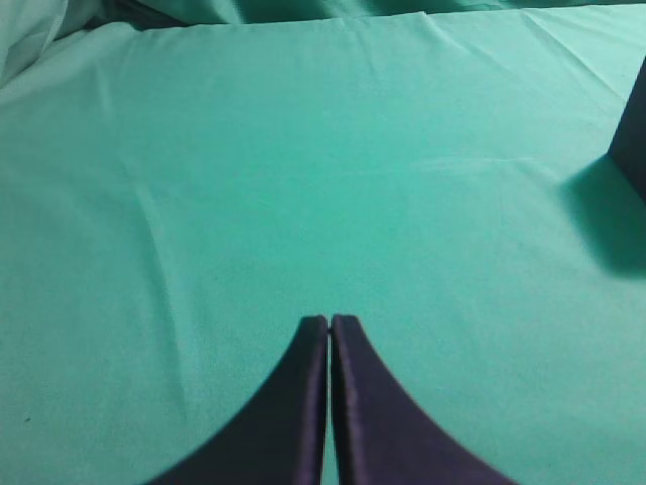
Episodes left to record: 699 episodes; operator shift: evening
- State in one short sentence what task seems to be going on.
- No clear task is visible, as the gripper is just over an empty stretch of cloth.
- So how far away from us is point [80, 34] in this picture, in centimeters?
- 57.5 cm
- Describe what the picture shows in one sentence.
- A dark two-fingered gripper points over a mostly empty green cloth, with part of a dark object and its shadow at the right edge.
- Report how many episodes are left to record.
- 699 episodes
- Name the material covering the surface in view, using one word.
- Cloth
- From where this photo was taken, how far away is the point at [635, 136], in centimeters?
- 34.8 cm
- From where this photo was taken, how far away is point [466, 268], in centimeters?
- 30.7 cm
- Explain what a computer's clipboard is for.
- It temporarily holds copied or cut content so that it can be pasted elsewhere.
